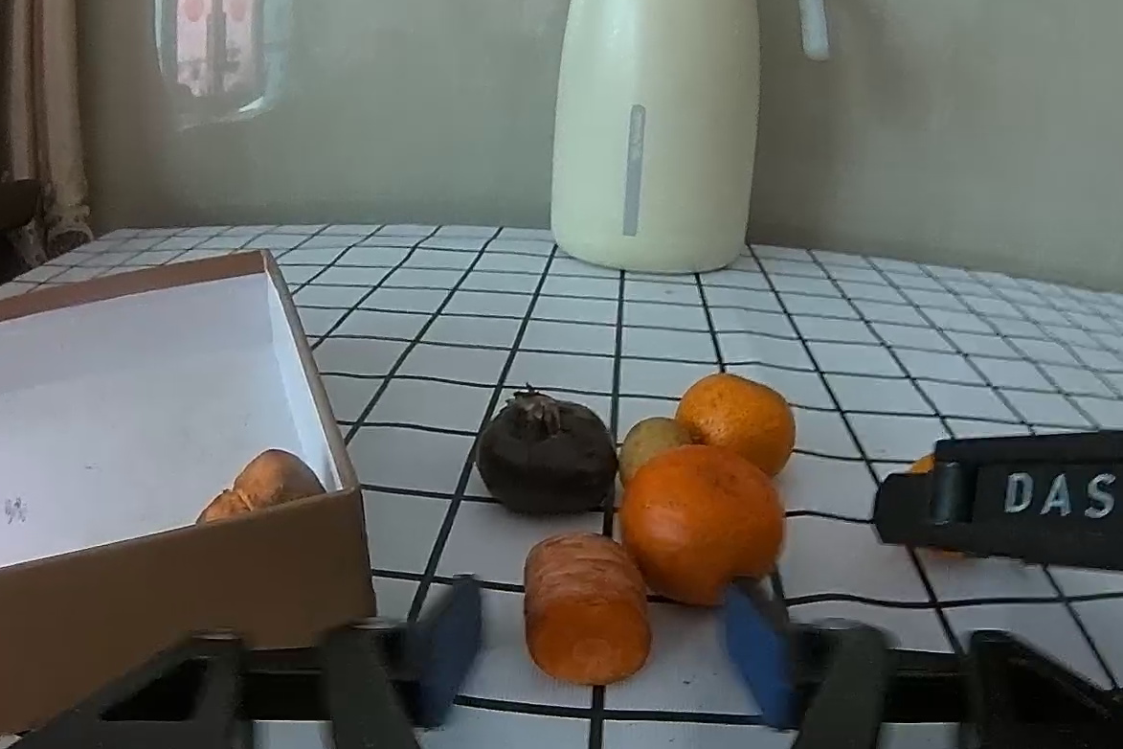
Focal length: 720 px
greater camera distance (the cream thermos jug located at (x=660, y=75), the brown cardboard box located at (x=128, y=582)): cream thermos jug
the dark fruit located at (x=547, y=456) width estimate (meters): 0.043
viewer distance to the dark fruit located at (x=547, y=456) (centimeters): 20.5
